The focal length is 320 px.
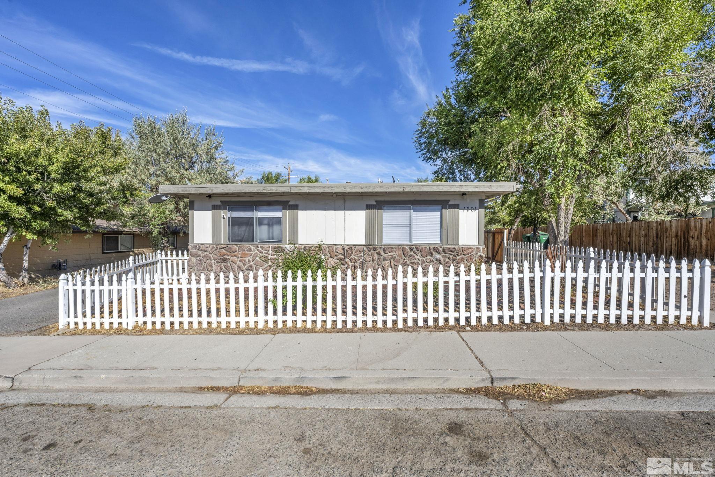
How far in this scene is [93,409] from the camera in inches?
135

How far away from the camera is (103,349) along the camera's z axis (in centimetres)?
481

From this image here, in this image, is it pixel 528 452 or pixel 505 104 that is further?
pixel 505 104

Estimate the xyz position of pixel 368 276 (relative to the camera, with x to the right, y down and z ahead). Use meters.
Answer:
(0.19, 0.65, 5.61)

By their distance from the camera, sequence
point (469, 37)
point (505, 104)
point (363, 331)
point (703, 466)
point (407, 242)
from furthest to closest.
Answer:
point (469, 37), point (407, 242), point (505, 104), point (363, 331), point (703, 466)

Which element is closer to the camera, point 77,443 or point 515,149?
point 77,443

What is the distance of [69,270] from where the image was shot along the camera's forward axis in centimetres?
1347

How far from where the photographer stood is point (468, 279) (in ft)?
19.0

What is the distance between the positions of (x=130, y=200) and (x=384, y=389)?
1479cm

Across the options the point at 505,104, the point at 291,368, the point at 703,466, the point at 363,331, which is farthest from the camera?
the point at 505,104

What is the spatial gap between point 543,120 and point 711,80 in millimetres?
5612

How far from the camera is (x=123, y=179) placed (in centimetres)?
1723

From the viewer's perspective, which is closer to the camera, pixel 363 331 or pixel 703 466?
pixel 703 466

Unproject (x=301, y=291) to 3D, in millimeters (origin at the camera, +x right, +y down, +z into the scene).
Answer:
(-987, 935, 5656)

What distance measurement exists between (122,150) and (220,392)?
1756cm

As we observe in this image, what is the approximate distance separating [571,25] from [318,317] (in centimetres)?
900

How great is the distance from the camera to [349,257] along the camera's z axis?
10.7 metres

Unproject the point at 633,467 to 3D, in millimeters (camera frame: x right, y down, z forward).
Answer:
(2105, 1749, 2467)

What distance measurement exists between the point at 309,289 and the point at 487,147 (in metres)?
8.18

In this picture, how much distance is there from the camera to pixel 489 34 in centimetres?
952

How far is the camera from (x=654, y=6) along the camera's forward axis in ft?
32.3

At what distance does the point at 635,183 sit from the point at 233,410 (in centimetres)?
1468

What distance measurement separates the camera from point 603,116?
385 inches
